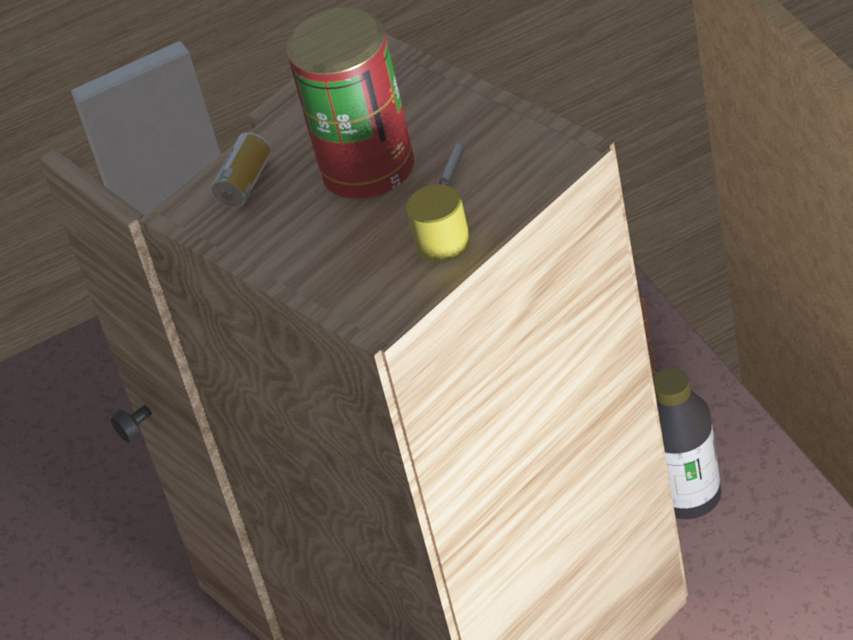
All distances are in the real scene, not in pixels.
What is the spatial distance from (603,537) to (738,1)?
28.56 inches

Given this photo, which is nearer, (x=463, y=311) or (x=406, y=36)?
(x=463, y=311)

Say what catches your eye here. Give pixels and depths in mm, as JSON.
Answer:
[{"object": "battery", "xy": [241, 170], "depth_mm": 1787}, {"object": "bottle", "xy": [687, 445], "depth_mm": 2120}]

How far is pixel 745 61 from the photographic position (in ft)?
8.397

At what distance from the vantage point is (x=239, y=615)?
2.176 meters

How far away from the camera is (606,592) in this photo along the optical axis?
201.9cm

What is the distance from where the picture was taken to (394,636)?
1963 mm

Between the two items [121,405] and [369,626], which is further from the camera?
[121,405]

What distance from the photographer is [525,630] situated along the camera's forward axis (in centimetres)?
195.1

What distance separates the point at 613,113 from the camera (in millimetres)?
3957

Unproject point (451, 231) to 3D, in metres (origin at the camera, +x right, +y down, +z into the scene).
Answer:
(0.017, -0.058, 1.706)

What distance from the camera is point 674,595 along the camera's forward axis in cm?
210.5

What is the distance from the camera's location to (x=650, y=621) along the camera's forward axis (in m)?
2.092

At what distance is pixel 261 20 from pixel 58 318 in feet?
2.291

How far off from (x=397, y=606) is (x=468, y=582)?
0.079 m

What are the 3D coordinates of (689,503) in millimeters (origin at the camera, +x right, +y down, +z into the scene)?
(220, 153, 2170)

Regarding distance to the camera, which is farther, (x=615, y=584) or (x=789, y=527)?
(x=789, y=527)

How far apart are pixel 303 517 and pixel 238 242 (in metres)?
0.265
